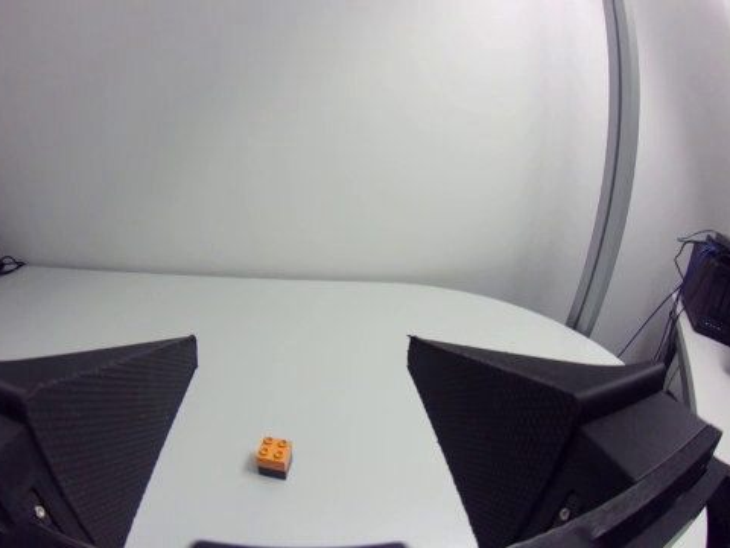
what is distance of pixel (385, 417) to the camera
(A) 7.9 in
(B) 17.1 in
B
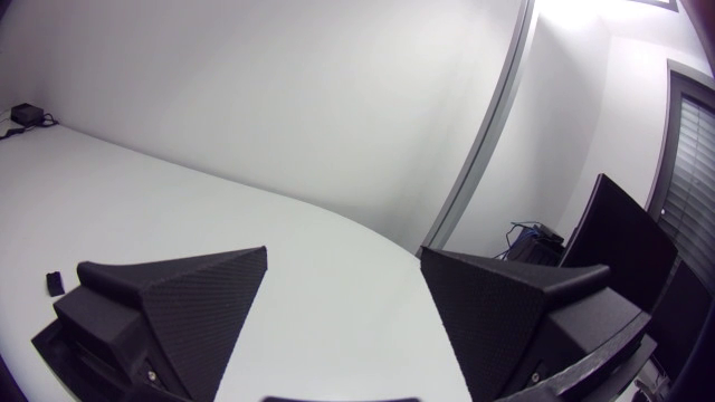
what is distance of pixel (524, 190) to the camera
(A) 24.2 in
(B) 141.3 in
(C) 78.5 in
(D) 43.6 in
D
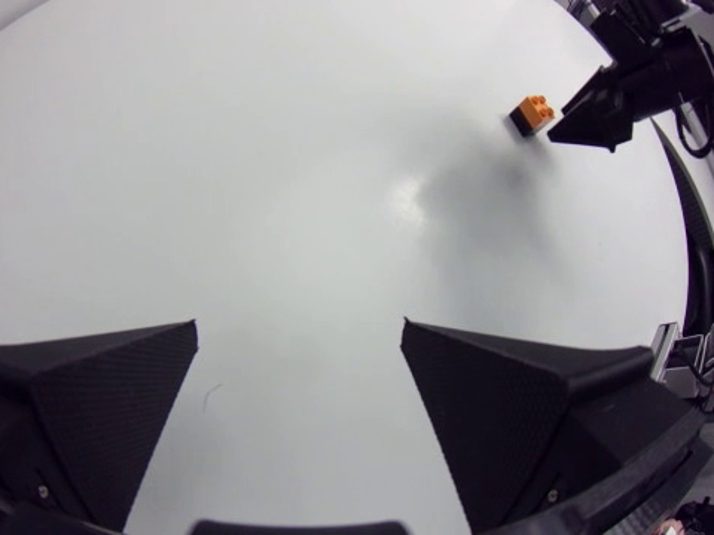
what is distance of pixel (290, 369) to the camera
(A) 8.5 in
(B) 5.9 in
A
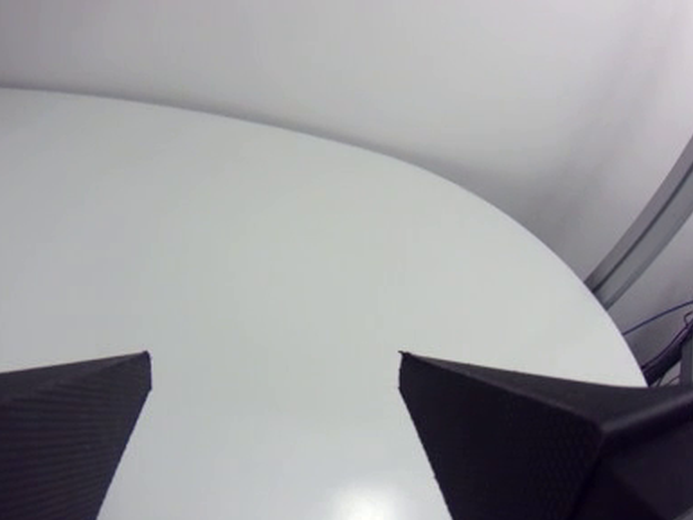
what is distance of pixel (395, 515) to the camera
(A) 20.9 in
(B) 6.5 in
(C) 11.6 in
C
